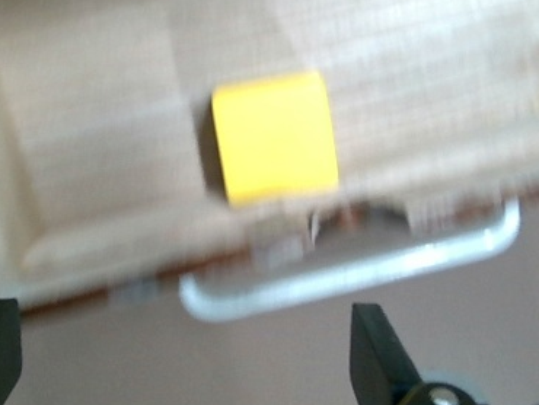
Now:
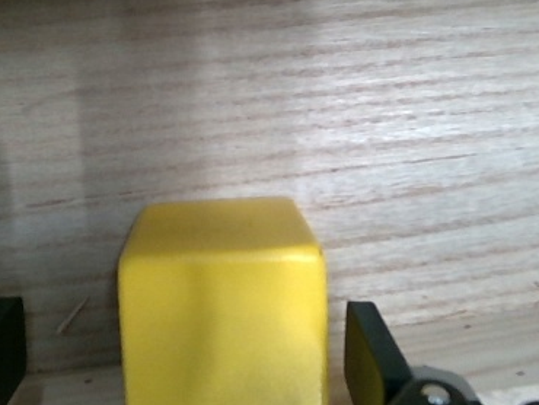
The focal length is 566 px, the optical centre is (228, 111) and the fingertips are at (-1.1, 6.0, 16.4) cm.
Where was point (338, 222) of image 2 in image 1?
[338, 85]
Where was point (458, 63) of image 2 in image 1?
out of view
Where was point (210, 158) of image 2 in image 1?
[253, 55]
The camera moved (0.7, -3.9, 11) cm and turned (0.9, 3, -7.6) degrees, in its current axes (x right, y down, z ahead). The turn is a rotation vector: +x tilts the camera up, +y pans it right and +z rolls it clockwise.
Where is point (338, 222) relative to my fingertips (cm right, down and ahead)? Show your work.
Same point in image 1: (338, 85)
Lens distortion: small
Corrected for the turn = (338, 85) rotated by (-0.9, -3, 7.6) degrees = (309, 107)
Disparity in y = 107 - 222 = -115 px
Pixels from centre = 107 - 111 = -4 px
Depth = (focal length · move down - pixels from centre · move ahead) / disparity = (566 · (-3.9) - (-4) · 11) / (-115) = (-2207.4 - (-44)) / (-115) = -2163.4 / (-115) = 18.8 cm
Right of the camera = (x - centre x) · depth / focal length = (338 - 228) · 18.8 / 566 = 3.7 cm
Down from the camera = (y - centre y) · depth / focal length = (222 - 111) · 18.8 / 566 = 3.7 cm
Offset = (right, down, depth) - fingertips = (3.7, 3.7, 18.8) - (-1.1, 6.0, 16.4) = (4.8, -2.3, 2.4) cm
Between the fingers? no
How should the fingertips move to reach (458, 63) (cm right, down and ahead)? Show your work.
Same point in image 1: out of view, so can't triangulate
Depth ≈ 17.9 cm
Right of the camera = (x - centre x) · depth / focal length = (458 - 228) · 17.9 / 566 = 7.3 cm
Down from the camera = (y - centre y) · depth / focal length = (63 - 111) · 17.9 / 566 = -1.5 cm
Offset = (right, down, depth) - fingertips = (7.3, -1.5, 17.9) - (-1.1, 6.0, 16.4) = (8.4, -7.5, 1.5) cm
Between the fingers? no
